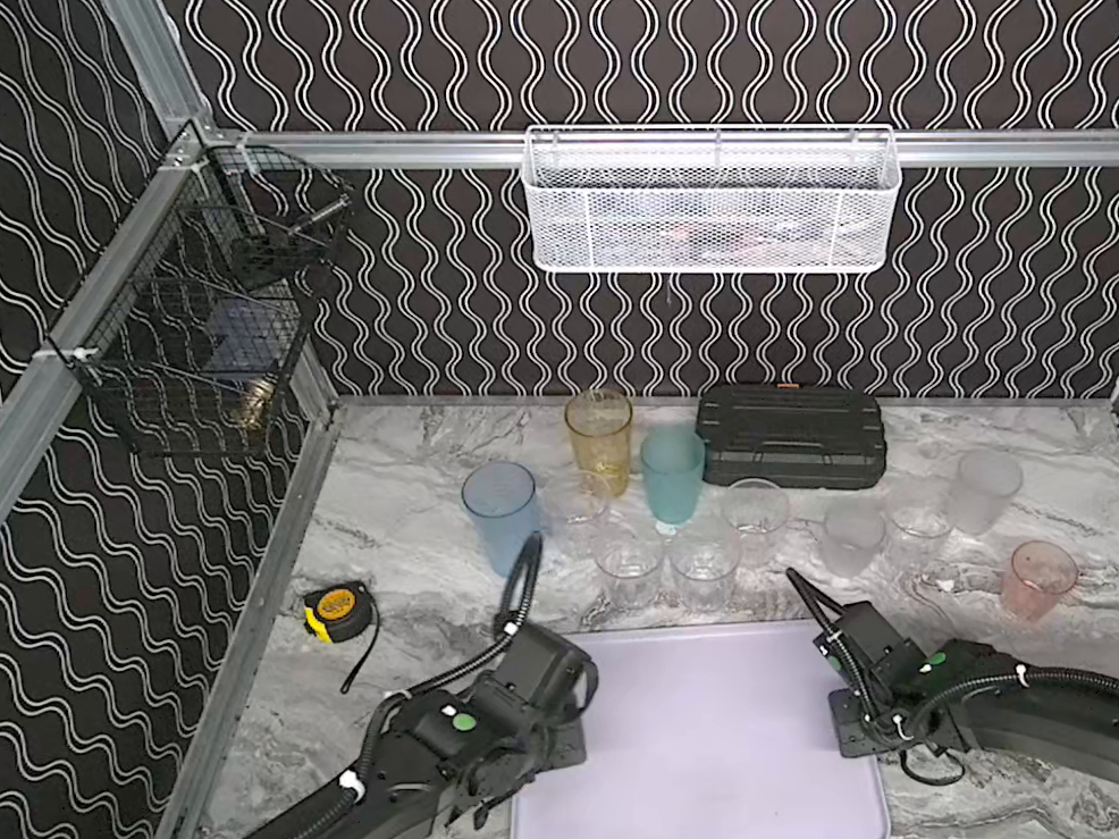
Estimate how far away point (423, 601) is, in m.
1.019
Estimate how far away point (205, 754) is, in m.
0.950
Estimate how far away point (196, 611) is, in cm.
97.3
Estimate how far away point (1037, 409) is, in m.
1.235
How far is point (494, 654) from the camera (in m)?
0.665
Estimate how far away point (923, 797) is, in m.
0.872
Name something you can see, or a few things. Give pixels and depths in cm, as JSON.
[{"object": "yellow black tape measure", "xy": [335, 611], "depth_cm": 97.5}, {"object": "black wire basket", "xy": [192, 327], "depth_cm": 95.2}, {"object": "white wire basket", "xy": [683, 200], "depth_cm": 61.5}]
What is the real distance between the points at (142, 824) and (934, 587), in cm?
91.0
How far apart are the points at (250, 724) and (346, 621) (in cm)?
14.6
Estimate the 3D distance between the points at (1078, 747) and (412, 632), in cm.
72.8
